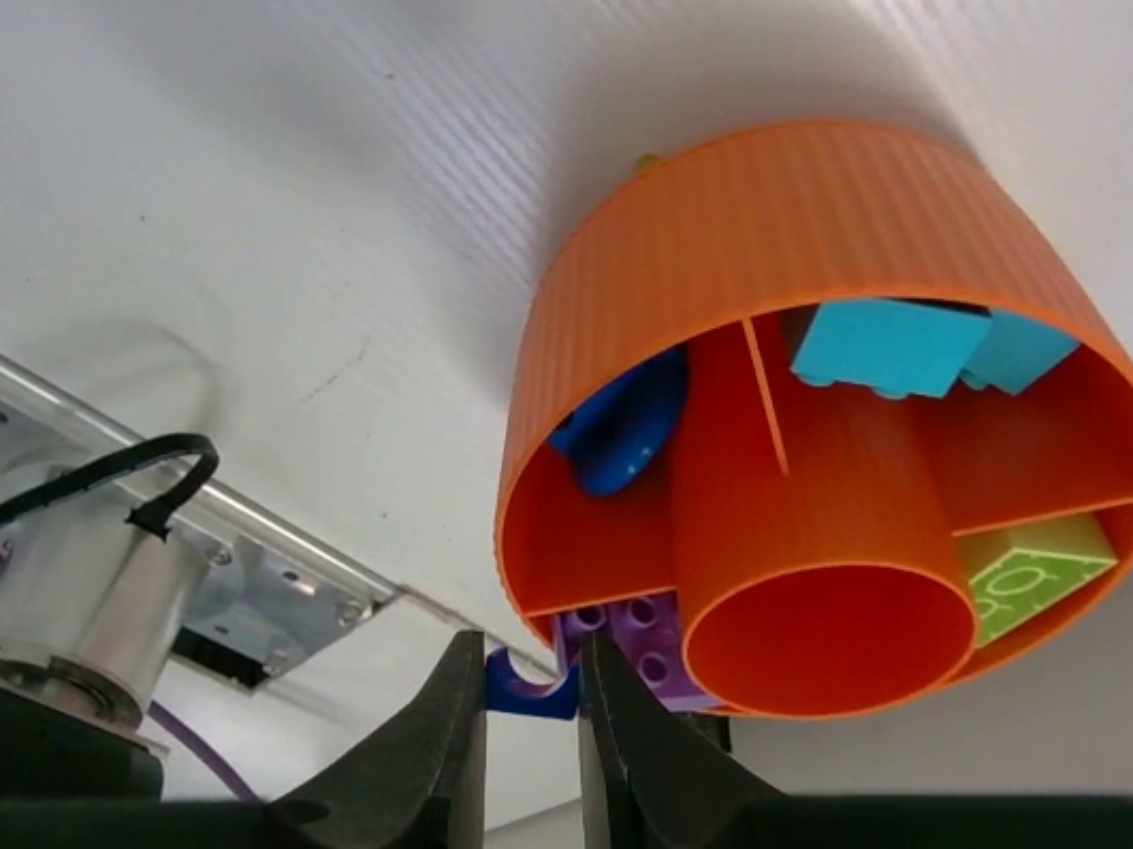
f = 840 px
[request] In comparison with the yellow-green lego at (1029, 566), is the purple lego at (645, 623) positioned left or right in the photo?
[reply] left
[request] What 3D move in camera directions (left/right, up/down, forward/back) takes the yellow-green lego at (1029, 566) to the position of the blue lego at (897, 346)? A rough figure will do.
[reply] left by 48 mm, then up by 43 mm, then back by 41 mm
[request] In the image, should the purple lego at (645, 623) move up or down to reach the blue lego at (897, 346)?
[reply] up
